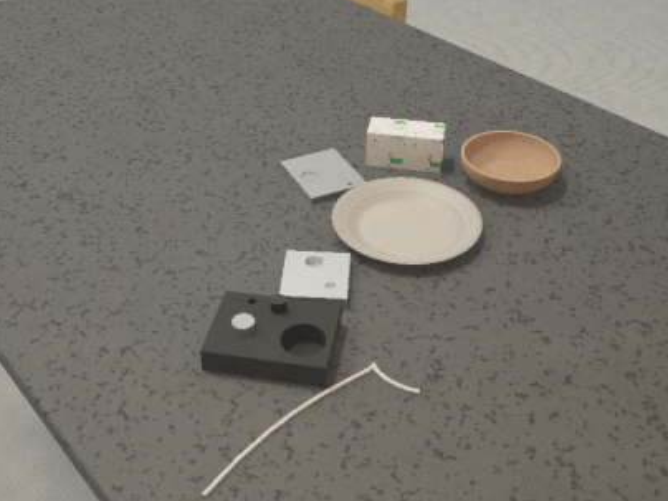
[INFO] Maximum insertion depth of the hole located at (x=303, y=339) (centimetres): 2.2 centimetres
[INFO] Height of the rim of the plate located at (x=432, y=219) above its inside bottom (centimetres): 1.4 centimetres
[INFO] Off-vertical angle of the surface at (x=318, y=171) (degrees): 86 deg
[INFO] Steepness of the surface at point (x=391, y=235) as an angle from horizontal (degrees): 0 deg
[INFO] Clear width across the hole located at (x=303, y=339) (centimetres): 4.6 centimetres
